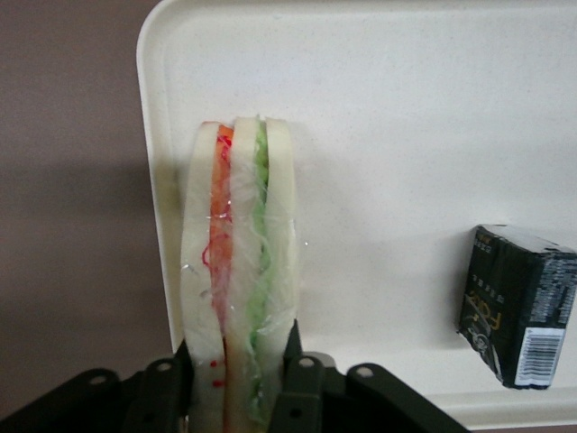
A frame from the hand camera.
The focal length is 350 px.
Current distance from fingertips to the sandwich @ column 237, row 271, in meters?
0.048 meters

